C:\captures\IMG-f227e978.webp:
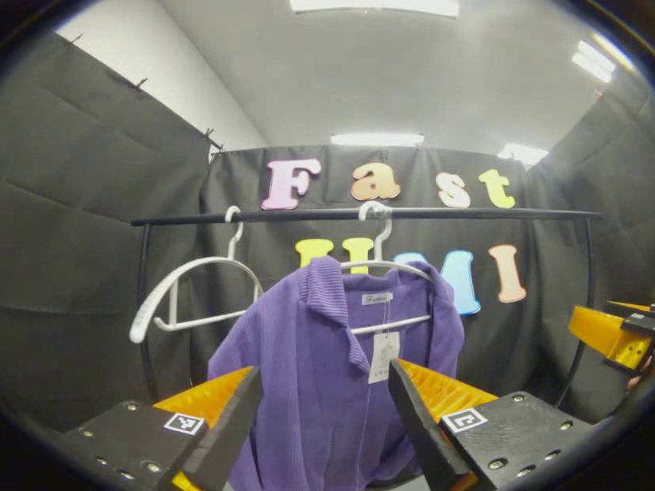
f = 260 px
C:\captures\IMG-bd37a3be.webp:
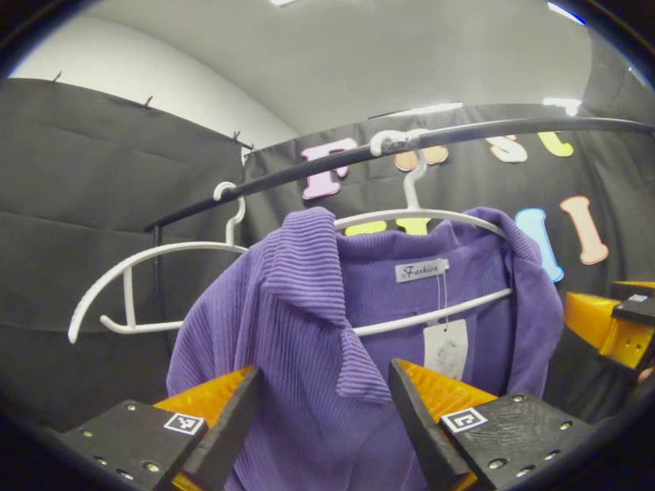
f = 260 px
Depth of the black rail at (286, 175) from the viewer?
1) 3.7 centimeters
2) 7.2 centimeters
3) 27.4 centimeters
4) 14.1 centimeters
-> 3
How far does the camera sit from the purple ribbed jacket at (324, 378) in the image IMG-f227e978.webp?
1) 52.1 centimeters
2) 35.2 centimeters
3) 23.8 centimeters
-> 3
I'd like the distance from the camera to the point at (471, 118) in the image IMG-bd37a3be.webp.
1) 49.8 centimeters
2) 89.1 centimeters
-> 2
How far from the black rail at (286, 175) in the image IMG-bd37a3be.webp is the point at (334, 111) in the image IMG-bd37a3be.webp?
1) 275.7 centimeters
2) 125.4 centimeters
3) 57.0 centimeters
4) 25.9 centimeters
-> 1
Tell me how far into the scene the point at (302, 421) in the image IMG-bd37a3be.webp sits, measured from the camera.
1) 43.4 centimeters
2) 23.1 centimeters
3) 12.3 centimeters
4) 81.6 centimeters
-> 3
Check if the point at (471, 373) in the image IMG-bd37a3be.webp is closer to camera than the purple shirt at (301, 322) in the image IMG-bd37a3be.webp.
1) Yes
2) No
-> 2
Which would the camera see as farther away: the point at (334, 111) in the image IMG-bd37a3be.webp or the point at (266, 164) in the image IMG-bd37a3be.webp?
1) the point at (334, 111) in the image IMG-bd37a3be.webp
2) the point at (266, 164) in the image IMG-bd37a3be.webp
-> 1
